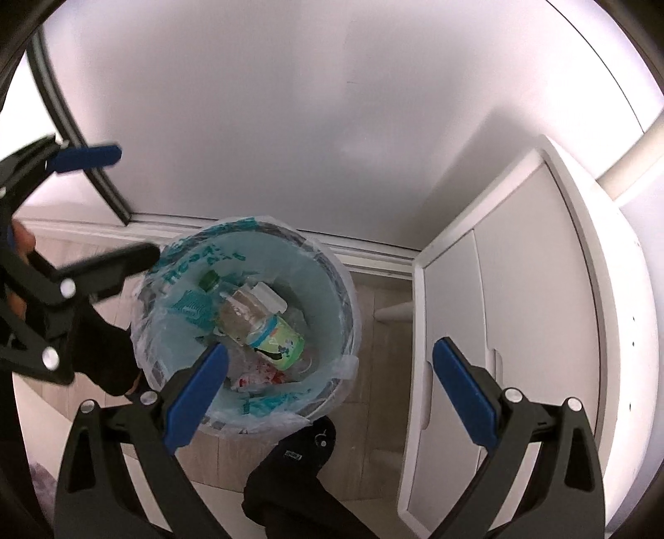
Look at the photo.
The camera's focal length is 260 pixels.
### How far is point [231, 259] to point [390, 354] in inches?
I'd say 16.2 in.

### How far is point [367, 351] to point [494, 393] in inches?
I'd say 19.9 in.

### How far is point [328, 483] to point [233, 277] in inches?
I'd say 19.7 in.

